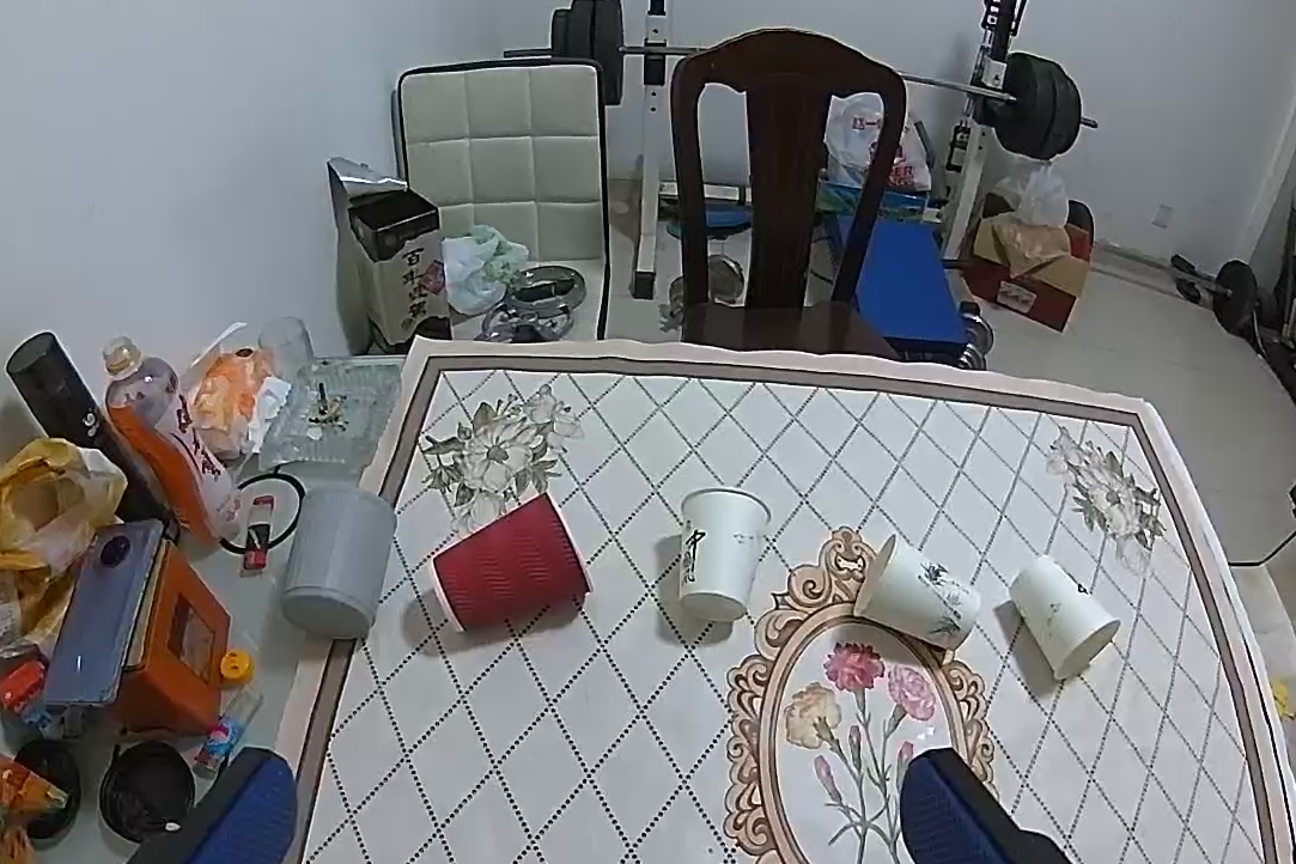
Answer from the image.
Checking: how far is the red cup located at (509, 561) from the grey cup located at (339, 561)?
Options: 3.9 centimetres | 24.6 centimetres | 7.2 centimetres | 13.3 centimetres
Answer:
13.3 centimetres
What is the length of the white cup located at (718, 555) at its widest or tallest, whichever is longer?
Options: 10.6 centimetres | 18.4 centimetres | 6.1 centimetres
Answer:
10.6 centimetres
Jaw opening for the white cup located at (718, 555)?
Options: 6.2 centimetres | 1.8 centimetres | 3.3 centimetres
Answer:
6.2 centimetres
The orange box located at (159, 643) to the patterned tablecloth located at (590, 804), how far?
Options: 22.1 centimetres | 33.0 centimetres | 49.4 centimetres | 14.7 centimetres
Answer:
33.0 centimetres
